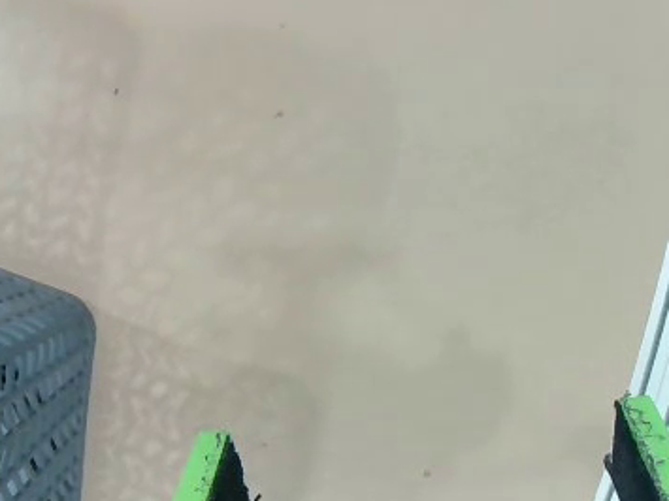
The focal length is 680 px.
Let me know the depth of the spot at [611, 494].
0.494 m.
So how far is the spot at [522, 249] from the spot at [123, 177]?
0.202 m.
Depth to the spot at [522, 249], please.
0.325 m.
